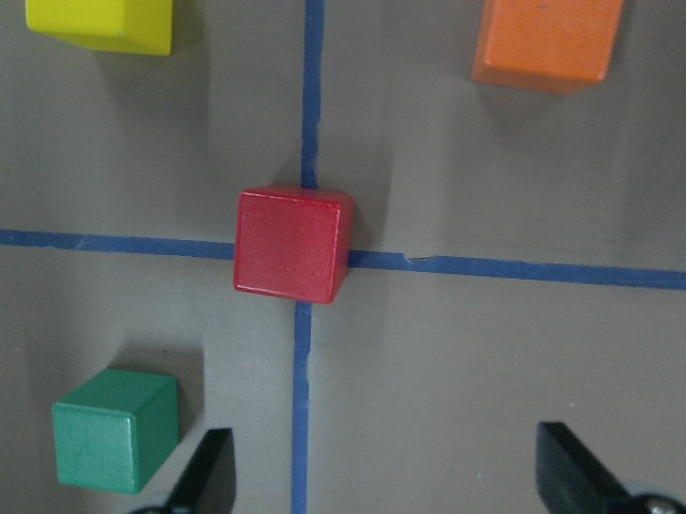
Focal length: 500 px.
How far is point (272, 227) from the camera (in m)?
0.233
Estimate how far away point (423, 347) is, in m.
0.285
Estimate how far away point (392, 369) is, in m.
0.290
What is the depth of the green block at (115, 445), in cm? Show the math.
Physical size ~ 7.0 cm
Edge pixels: (115, 369), (115, 492)
Size in the image = 492 - 369 = 123 px
Distance from the camera = focal length * physical size / size in the image = 500 * 7.0 / 123 = 28.5 cm
